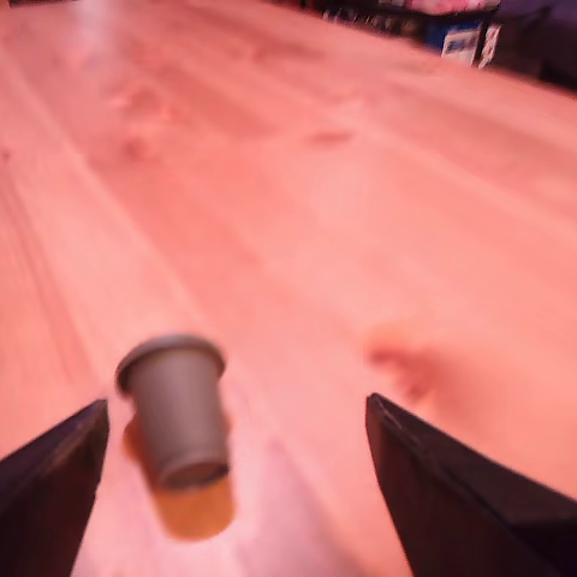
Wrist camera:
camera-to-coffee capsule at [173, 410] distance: 156 millimetres
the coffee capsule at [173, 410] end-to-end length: 44 millimetres
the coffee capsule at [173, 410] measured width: 27 millimetres
